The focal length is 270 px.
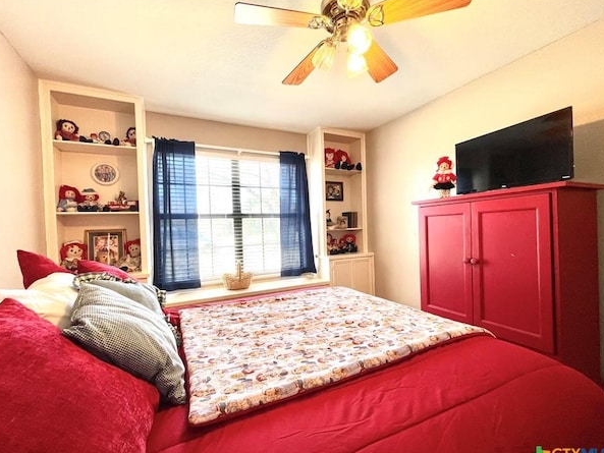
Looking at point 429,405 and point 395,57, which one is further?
point 395,57

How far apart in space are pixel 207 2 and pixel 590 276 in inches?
113

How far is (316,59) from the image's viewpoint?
5.02 ft

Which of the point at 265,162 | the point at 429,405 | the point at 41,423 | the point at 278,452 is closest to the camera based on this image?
the point at 41,423

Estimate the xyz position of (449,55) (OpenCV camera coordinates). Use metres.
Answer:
(1.10, -1.27, 2.06)

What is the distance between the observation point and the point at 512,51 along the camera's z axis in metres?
2.06

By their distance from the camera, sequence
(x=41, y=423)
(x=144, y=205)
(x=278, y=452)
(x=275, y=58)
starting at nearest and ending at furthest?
(x=41, y=423) → (x=278, y=452) → (x=275, y=58) → (x=144, y=205)

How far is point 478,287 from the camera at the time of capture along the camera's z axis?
200 centimetres

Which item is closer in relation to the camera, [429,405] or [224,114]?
[429,405]

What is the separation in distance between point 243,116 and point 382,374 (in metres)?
2.85

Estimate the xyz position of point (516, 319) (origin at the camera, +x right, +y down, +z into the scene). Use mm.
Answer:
(1419, 614, 1781)

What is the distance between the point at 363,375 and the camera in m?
1.00

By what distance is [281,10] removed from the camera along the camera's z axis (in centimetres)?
126

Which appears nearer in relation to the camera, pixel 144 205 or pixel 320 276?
pixel 144 205

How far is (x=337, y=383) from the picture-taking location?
940mm

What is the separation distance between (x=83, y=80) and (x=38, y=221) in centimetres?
119

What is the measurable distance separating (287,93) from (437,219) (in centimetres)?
176

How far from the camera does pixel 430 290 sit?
2402 mm

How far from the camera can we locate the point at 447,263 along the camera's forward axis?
224cm

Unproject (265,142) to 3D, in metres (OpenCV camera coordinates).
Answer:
(-0.47, -1.06, 3.42)

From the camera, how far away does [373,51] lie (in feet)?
5.10

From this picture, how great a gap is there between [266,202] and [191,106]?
132 centimetres

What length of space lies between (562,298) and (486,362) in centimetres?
101
